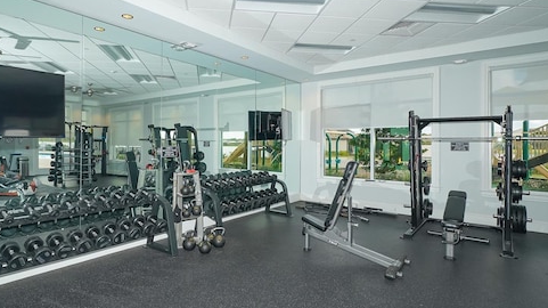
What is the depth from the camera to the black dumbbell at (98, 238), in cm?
332.2
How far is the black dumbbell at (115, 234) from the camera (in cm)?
346.3
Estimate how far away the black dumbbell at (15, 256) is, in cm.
274.8
